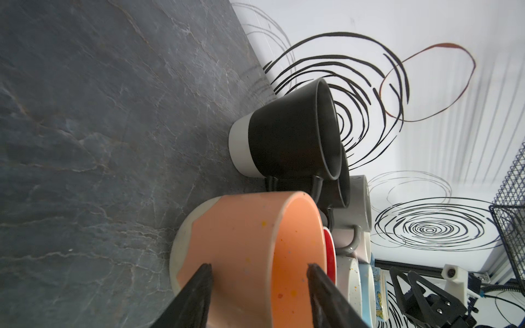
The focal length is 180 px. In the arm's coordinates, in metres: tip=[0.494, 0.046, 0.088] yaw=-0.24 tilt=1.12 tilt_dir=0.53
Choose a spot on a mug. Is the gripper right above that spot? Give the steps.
Mug: pixel (256, 235)
Going straight down, the gripper lands at: (177, 255)
Gap right in the image: about -0.004 m
Gap up in the image: about 0.017 m
Image right, in the arm's axes = (cos(yaw), sin(yaw)) = (cos(-0.24), sin(-0.24)) = (0.971, -0.238)
Image up, in the arm's axes = (-sin(yaw), cos(yaw)) = (0.238, 0.971)
Move = gap right * image right + gap up * image up = -0.004 * (0.971, -0.238) + 0.017 * (0.238, 0.971) = (0.000, 0.017) m
Goal = tip + move = (0.494, 0.046) + (0.000, 0.017) = (0.494, 0.063) m
Distance to move = sqrt(0.000^2 + 0.017^2) = 0.017 m
Lined up (within 0.02 m)? 0.017 < 0.02, so yes
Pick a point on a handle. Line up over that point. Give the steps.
Handle: pixel (345, 251)
Going straight down, the gripper lands at: (177, 255)
Gap right in the image: about 0.195 m
Gap up in the image: about -0.021 m (as if seen from straight overhead; perspective puts the point's pixel above the landing spot)
Image right, in the arm's axes = (cos(yaw), sin(yaw)) = (cos(-0.24), sin(-0.24)) = (0.971, -0.238)
Image up, in the arm's axes = (-sin(yaw), cos(yaw)) = (0.238, 0.971)
Move = gap right * image right + gap up * image up = 0.195 * (0.971, -0.238) + (-0.021) * (0.238, 0.971) = (0.184, -0.067) m
Goal = tip + move = (0.494, 0.046) + (0.184, -0.067) = (0.678, -0.021) m
Distance to move = sqrt(0.184^2 + (-0.067)^2) = 0.196 m
Lined up to begin with (within 0.02 m)? 0.196 >= 0.02, so no
